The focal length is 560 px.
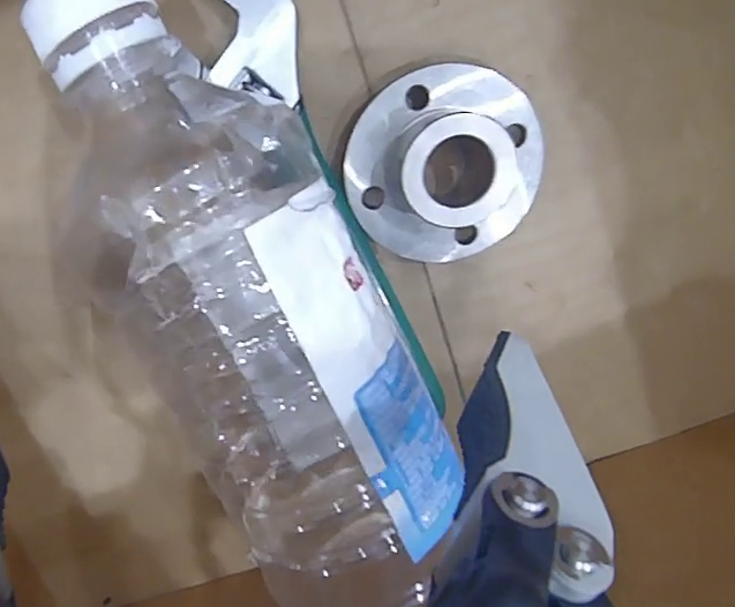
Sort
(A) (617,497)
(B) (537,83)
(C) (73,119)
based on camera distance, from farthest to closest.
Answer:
1. (A) (617,497)
2. (B) (537,83)
3. (C) (73,119)

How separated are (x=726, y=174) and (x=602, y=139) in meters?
0.042

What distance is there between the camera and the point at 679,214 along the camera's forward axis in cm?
19.7

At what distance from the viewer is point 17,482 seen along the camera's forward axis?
17.9 cm

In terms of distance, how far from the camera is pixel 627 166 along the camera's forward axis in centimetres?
19.0

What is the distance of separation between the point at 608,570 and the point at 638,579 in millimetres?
103

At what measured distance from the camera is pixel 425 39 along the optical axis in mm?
167

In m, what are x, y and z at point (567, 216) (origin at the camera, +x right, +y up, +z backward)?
(0.060, 0.027, -0.191)

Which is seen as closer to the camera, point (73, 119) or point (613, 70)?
point (73, 119)

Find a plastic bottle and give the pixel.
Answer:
(239, 298)

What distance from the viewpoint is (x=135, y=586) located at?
0.199 m

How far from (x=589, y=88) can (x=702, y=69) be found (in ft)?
0.112

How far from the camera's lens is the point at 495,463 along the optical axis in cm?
9.8

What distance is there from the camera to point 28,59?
14.6cm

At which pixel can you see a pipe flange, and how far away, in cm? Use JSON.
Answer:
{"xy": [441, 160], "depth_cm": 17.5}

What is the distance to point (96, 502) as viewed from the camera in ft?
0.618

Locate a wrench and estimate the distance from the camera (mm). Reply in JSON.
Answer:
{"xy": [256, 25], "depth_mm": 152}

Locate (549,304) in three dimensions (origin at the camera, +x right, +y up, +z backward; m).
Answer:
(0.057, 0.000, -0.198)

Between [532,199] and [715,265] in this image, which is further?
[715,265]

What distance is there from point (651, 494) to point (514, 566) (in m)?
0.145
